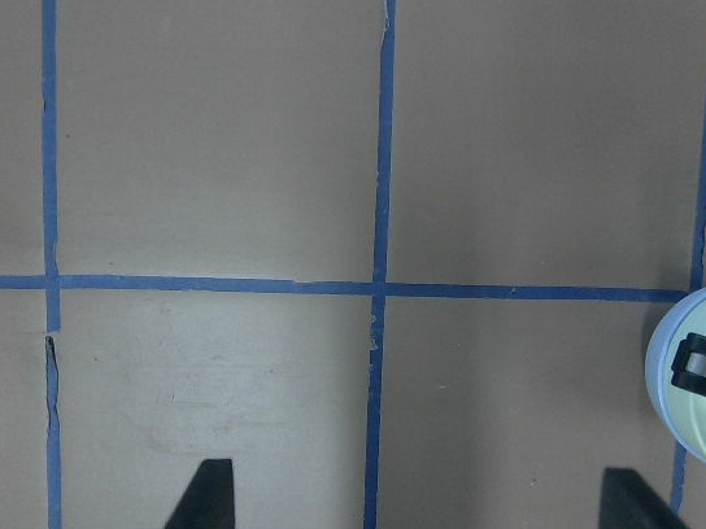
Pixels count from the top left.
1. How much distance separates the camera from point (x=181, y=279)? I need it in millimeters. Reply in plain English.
Along the camera's viewing axis, point (x=181, y=279) is 445 mm out.
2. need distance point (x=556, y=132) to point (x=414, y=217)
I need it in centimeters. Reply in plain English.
The straight-line distance between point (x=556, y=132) and point (x=414, y=217) is 12.0 cm.
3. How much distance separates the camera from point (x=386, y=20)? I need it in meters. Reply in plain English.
From where the picture was taken, point (x=386, y=20) is about 0.438 m away.
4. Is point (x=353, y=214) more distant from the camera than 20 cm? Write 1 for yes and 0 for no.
1
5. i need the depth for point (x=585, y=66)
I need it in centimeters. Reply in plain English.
The range from the camera to point (x=585, y=66) is 44.5 cm.
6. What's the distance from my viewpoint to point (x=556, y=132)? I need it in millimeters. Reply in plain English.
Point (x=556, y=132) sits 447 mm from the camera.
